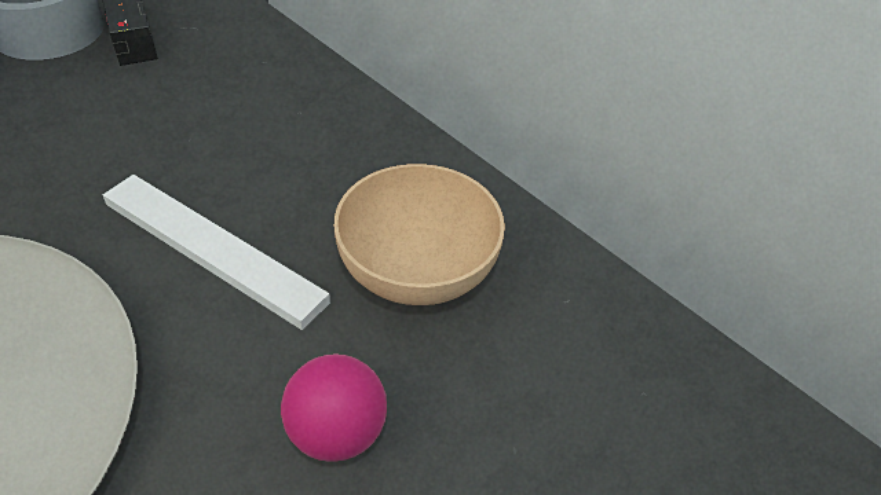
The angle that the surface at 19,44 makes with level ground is 90°.
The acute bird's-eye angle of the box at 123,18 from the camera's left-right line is 67°.
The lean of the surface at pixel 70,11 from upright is 0°.
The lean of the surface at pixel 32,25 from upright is 0°.
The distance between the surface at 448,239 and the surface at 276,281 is 12 centimetres.
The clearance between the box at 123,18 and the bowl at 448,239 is 27 centimetres.
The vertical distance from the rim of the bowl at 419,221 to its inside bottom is 4 centimetres.
